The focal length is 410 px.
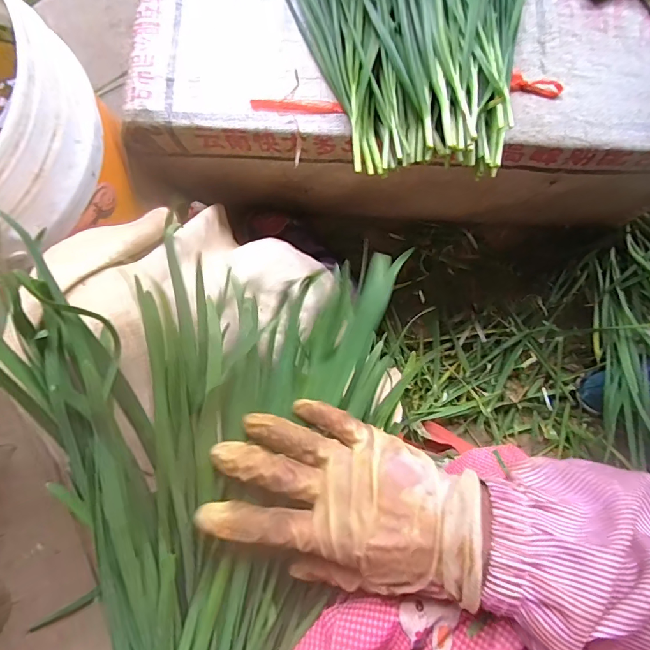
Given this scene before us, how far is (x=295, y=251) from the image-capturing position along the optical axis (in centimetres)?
47.8

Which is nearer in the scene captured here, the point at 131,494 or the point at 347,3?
the point at 131,494

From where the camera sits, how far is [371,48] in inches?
14.89

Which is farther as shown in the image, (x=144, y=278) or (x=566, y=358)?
(x=566, y=358)

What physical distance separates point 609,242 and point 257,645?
26.31 inches

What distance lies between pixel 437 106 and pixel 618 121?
0.699ft

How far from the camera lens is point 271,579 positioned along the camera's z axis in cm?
28.9

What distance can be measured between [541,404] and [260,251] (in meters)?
0.46

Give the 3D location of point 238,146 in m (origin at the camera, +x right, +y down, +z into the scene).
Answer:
(-0.095, -0.200, 0.443)

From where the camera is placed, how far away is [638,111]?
0.40 metres

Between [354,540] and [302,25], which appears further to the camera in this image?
[302,25]

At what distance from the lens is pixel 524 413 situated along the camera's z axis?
24.49 inches

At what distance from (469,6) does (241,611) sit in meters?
0.53

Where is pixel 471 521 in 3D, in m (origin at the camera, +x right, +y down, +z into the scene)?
(0.082, 0.108, 0.243)

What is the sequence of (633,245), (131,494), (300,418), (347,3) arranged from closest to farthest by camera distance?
(131,494), (300,418), (347,3), (633,245)

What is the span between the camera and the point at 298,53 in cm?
42.1

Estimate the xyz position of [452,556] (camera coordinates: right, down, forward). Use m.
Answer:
(0.070, 0.125, 0.241)

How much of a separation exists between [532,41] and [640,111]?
5.36 inches

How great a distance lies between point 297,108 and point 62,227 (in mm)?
256

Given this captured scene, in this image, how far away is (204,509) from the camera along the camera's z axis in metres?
0.27

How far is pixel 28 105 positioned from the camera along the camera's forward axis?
0.31m

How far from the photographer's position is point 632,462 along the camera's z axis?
0.53 m

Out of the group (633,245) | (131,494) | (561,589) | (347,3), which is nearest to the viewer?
(561,589)
